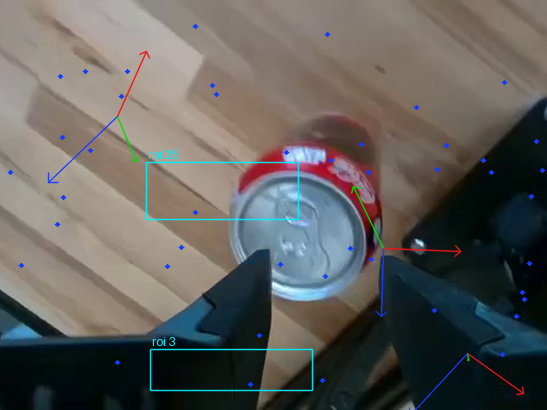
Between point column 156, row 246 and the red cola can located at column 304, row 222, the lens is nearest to the red cola can located at column 304, row 222.
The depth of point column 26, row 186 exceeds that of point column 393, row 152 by 9 cm.
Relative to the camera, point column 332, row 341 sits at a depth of 30 cm.
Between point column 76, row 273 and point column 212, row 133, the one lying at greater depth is point column 76, row 273.
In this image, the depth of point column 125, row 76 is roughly 27 cm.
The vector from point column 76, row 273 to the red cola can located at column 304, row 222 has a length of 29 cm.
